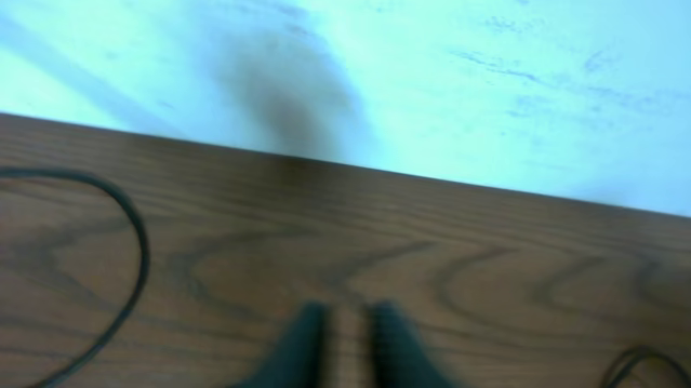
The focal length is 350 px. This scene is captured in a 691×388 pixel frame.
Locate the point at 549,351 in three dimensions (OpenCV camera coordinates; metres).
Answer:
(0.179, 0.138, 0.303)

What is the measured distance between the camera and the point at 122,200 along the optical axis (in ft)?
0.829

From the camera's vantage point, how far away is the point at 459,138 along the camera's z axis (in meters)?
0.287

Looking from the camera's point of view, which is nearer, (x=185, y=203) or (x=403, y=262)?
(x=185, y=203)

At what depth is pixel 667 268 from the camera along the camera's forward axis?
1.282ft

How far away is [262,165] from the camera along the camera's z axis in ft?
0.974

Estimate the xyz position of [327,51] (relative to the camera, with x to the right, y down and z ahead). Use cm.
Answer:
(-1.1, -8.6, 21.2)

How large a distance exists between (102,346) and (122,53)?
18.1cm

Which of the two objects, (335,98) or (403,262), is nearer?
(335,98)

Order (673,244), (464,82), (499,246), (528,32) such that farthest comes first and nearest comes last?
1. (673,244)
2. (499,246)
3. (464,82)
4. (528,32)

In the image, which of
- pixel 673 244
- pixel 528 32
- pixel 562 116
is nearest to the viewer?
pixel 528 32

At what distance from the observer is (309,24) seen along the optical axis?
0.196 meters

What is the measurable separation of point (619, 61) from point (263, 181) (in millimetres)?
259

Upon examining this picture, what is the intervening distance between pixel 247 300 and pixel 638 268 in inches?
16.16

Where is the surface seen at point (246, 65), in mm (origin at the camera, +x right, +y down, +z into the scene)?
(-63, -81, 222)

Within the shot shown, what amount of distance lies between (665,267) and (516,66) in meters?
0.348

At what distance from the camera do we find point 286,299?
0.258m

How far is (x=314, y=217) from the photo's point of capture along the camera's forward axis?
0.291 metres

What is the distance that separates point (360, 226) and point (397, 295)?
64mm

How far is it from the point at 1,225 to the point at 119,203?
0.065 metres

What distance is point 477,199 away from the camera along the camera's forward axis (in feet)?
1.148

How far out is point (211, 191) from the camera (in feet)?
0.901

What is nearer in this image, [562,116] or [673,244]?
[562,116]
